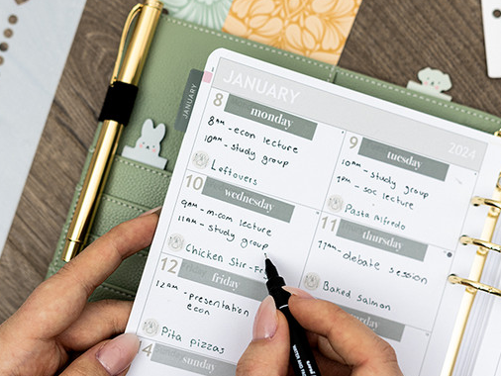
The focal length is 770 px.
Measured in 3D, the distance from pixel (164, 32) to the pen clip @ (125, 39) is 0.7 inches.
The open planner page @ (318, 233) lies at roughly 12.8 inches from the camera.
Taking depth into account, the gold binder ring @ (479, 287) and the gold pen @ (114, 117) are 6.9 inches apart.
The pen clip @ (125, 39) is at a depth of 13.8 inches.
